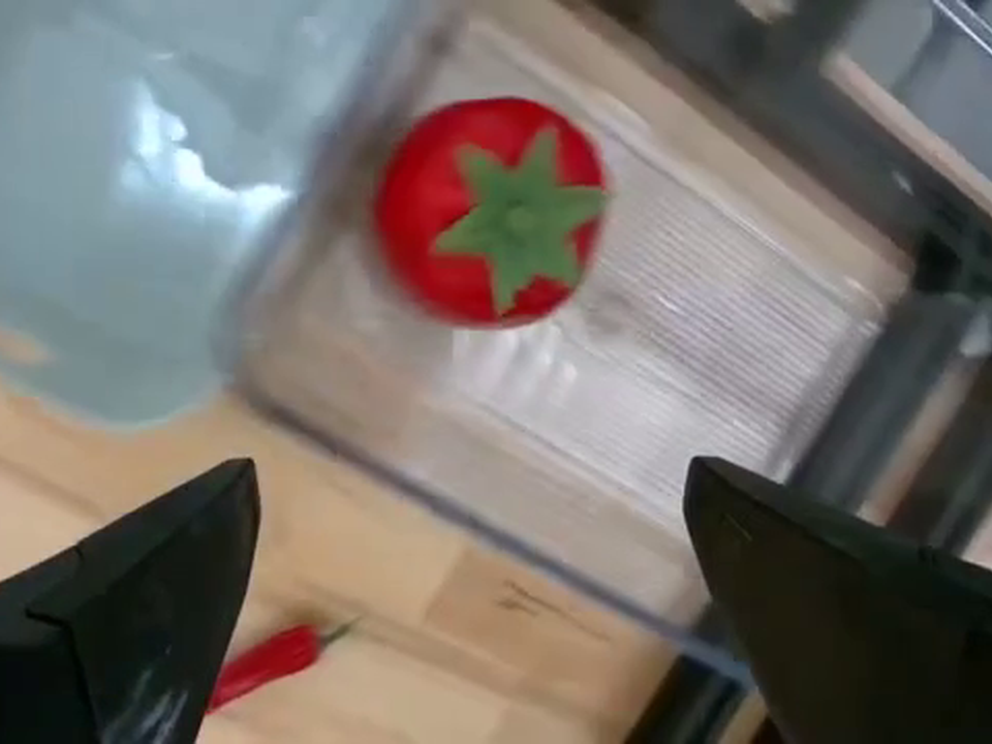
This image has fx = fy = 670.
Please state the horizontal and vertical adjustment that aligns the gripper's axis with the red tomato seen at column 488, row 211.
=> Go 0.4 in to the right and 1.4 in up.
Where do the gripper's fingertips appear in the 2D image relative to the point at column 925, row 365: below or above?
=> In the 2D image, the gripper's fingertips are below the point at column 925, row 365.
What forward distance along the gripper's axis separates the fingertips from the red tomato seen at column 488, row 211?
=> Something like 3.2 in.
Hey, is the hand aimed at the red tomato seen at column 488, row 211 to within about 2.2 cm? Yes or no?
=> No
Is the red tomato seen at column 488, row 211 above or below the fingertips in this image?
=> The red tomato seen at column 488, row 211 appears above the fingertips in the image.
